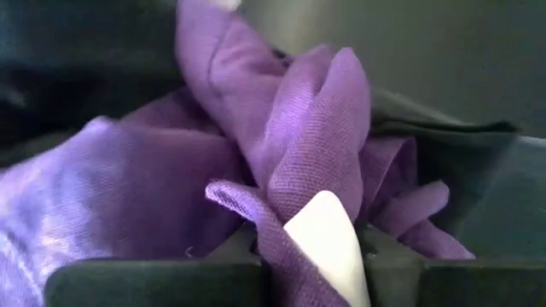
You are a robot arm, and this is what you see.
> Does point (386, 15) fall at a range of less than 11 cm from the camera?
No.
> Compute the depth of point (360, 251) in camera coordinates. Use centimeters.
6.2 cm.
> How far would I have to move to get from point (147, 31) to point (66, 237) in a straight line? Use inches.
3.7 in.
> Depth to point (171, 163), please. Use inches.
3.9 in.
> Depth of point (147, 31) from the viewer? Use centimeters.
12.8 cm.
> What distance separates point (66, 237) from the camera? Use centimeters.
8.5 cm.
